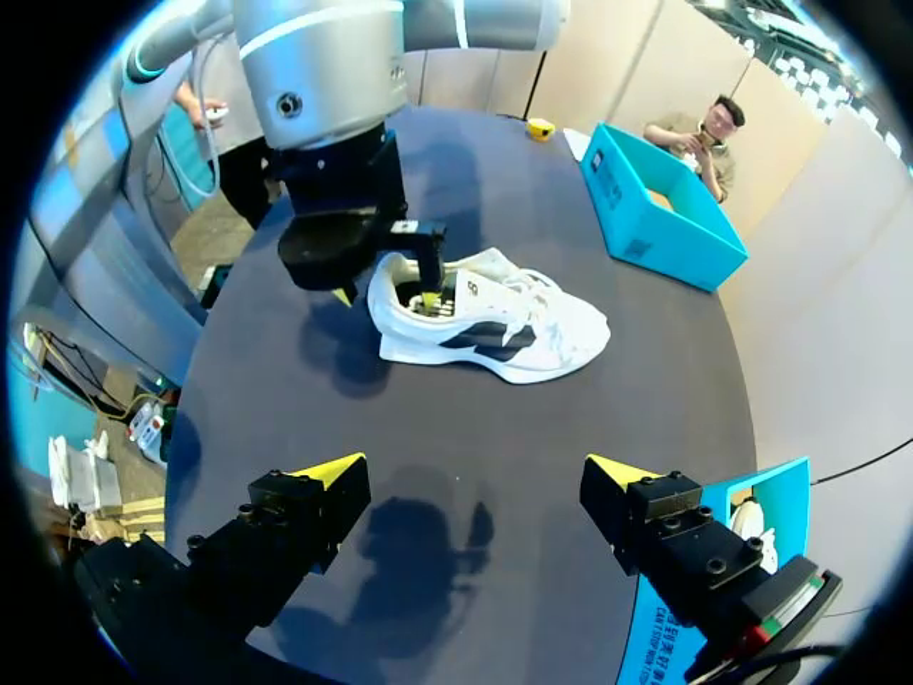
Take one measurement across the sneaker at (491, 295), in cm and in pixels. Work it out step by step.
True size: about 12.5 cm
Edges: (479, 364), (500, 251)
Size in the image = sqrt((500 - 479)^2 + (364 - 251)^2) = 115 px
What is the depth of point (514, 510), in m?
0.293
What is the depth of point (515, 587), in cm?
25.2
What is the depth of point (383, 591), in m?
0.229
